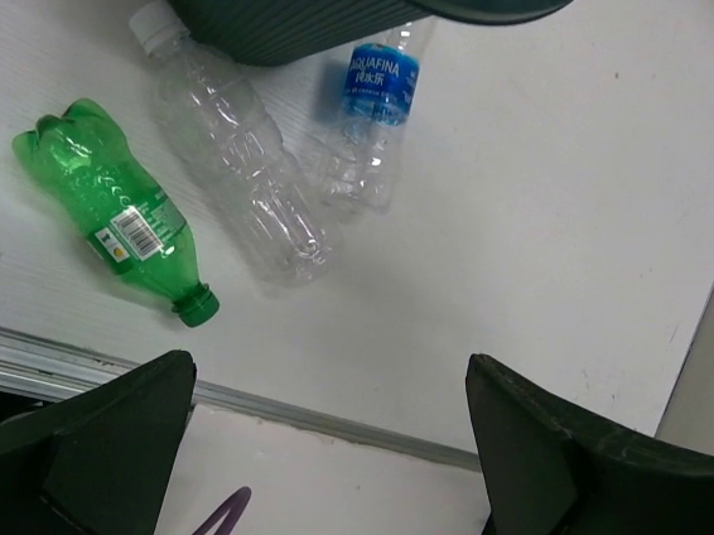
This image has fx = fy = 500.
Turn the image upside down: which of the green bottle located at (75,154) or the white cap located at (157,24) would now appear lower?
A: the green bottle B: the white cap
B
Trimming the image from the top edge downward, which of the green bottle located at (75,154) or the white cap located at (157,24) stays visible longer?
A: the green bottle B: the white cap
A
Taking min over x of the image's centre point and the green bottle located at (75,154), which would be picked, the centre or the object?
A: the object B: the centre
A
